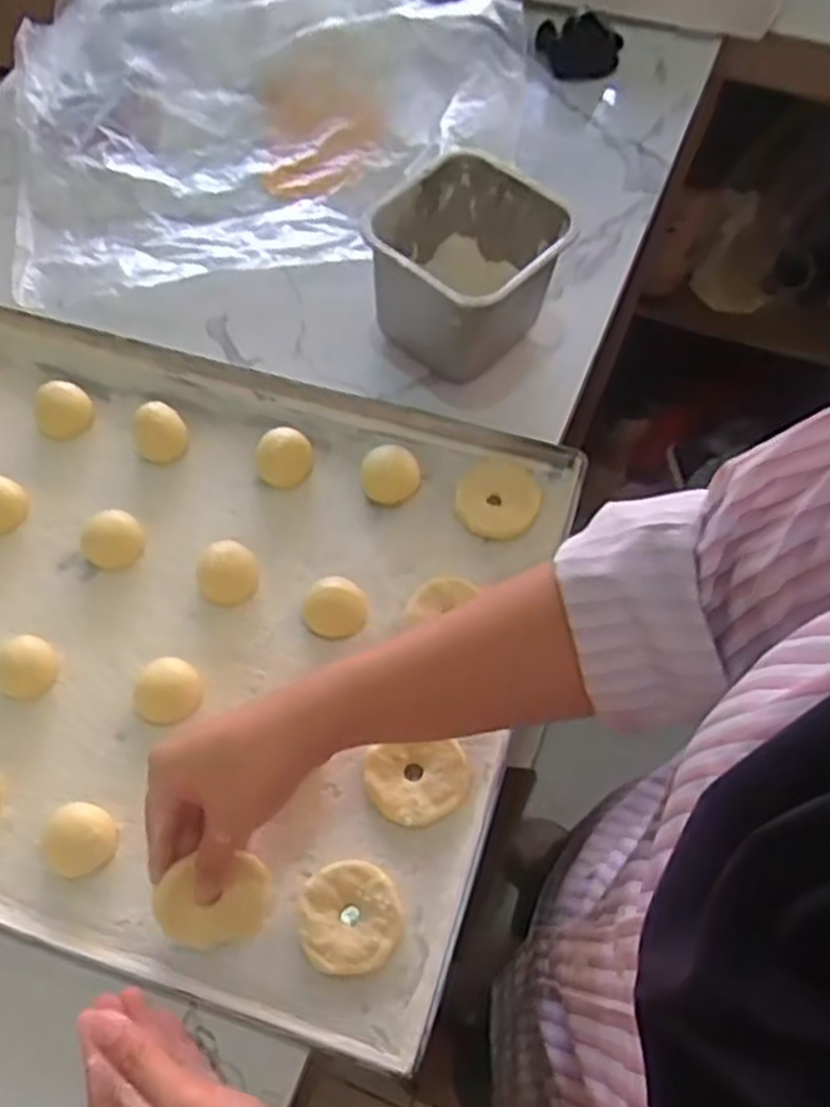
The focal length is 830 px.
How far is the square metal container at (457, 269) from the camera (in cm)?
59.5
